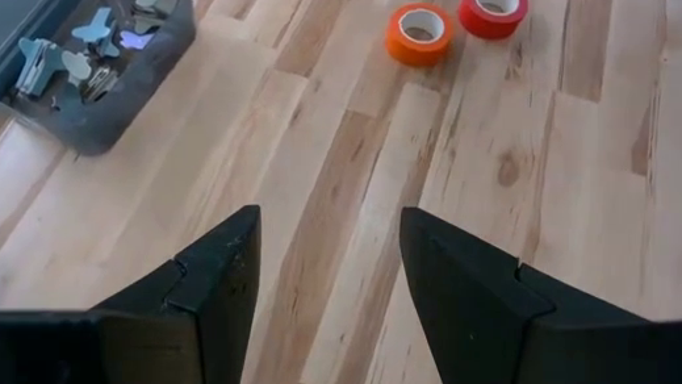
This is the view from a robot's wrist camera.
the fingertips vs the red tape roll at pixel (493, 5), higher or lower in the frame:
Lower.
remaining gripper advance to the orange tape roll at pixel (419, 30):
34.8 cm.
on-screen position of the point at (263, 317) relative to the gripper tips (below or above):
Below.
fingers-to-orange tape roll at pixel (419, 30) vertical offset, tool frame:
3.0 cm up.
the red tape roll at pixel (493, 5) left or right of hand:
Right.
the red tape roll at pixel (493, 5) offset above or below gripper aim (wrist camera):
5.5 cm up.
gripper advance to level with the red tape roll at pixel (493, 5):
36.8 cm.
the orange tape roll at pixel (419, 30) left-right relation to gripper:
Right.
